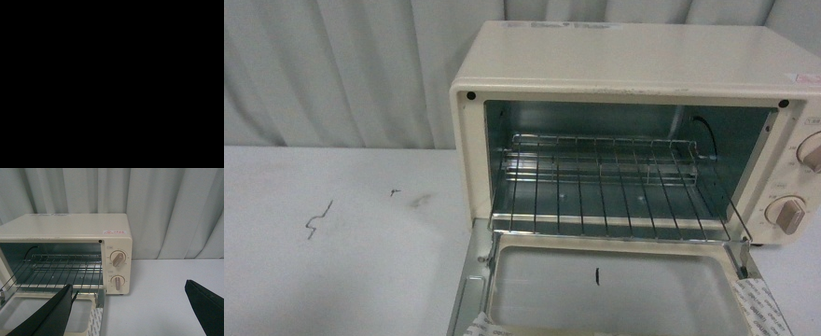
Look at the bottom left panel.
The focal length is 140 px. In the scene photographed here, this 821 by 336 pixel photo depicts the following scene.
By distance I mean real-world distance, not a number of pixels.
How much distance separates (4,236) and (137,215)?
14.93 inches

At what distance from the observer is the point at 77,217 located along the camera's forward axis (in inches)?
17.29

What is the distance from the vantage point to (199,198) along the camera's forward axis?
42.0 centimetres

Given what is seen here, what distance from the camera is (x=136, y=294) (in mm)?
431

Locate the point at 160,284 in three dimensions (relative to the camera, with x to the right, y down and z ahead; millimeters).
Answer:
(162, 106, 471)

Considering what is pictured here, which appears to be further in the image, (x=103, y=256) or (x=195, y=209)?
(x=195, y=209)

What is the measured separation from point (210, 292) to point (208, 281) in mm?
501

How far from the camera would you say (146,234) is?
528mm

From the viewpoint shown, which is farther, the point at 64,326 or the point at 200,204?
the point at 200,204

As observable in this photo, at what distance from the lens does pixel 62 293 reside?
8.6 cm

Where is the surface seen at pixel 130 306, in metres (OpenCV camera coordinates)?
(0.051, 0.150, 0.396)

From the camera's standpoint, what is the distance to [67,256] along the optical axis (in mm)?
525

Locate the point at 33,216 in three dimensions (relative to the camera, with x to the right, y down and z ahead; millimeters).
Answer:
(-259, -122, 454)

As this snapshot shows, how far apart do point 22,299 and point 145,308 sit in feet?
1.176

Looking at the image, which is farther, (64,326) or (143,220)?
(143,220)

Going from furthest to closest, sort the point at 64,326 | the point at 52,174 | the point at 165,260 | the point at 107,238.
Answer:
the point at 165,260 > the point at 52,174 > the point at 107,238 > the point at 64,326

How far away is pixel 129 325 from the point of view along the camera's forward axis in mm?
348

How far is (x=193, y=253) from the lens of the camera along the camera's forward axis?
58.1 centimetres

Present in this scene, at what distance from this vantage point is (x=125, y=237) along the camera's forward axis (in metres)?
0.307

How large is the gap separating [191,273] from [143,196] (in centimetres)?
33.6

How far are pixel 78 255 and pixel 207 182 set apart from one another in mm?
469

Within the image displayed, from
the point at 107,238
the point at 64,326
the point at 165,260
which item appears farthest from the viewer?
the point at 165,260

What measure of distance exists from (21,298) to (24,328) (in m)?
0.430
